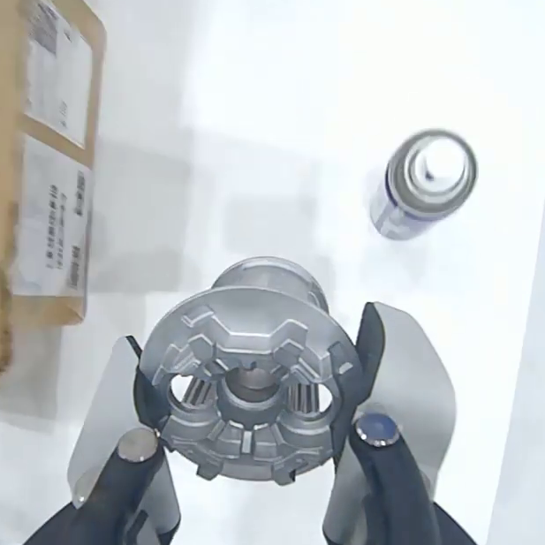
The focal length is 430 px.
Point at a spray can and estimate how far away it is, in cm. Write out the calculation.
Position in the image: (433, 171)
Opposite edges: (392, 157), (449, 214)
Size in the image = √((449 − 392)² + (214 − 157)²) = 81 px
Physical size ≈ 4.0 cm
Distance from the camera = focal length × physical size ÷ size in the image = 430 × 4.0 ÷ 81 = 21.2 cm
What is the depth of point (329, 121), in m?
0.31
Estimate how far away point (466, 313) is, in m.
0.30
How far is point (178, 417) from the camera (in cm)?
11.2
